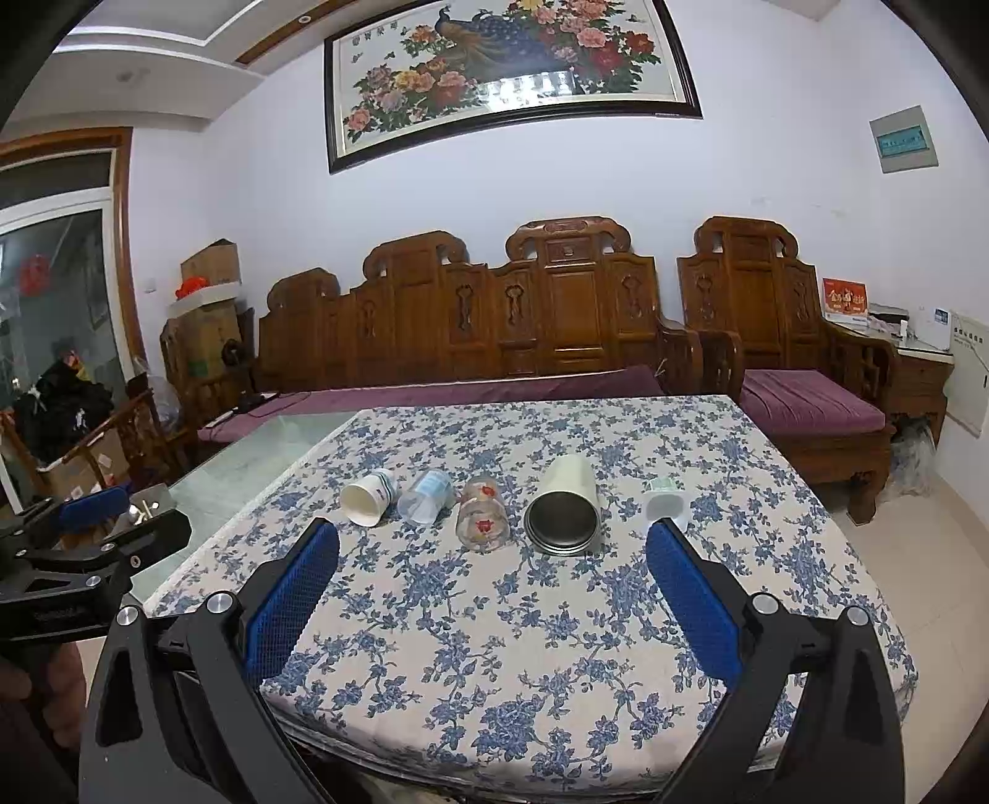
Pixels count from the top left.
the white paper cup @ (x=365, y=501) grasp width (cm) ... 6
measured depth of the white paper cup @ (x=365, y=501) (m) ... 0.53
